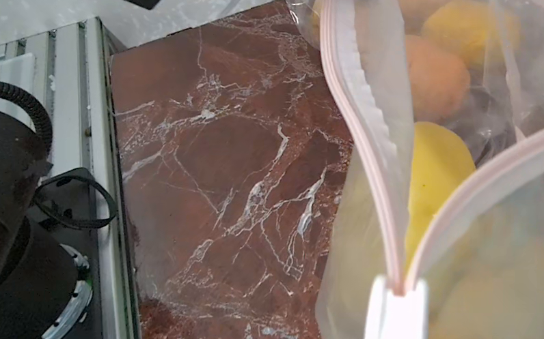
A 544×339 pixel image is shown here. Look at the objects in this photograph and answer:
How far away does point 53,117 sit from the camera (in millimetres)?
482

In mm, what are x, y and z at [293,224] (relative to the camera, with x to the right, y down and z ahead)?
(19, 36, 347)

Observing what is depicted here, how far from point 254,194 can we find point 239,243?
38mm

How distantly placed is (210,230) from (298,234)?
64 mm

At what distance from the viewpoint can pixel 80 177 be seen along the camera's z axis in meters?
0.41

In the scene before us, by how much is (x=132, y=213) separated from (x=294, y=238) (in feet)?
0.42

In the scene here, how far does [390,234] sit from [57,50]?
51.6cm

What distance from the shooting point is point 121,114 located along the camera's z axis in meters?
0.46

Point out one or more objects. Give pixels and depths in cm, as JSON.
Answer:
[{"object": "slider", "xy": [395, 328], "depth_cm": 9.2}]

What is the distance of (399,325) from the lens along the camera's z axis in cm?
9.2

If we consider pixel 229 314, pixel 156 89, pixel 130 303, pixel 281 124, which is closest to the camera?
pixel 229 314

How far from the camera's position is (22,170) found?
0.27m

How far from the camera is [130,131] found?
0.45 m

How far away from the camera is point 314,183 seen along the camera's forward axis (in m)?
0.36

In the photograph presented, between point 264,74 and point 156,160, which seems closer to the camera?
point 156,160

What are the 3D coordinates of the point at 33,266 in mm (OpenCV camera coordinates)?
(-125, 46, 309)

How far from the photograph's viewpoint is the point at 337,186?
1.168 feet

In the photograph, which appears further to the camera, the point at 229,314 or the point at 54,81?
the point at 54,81
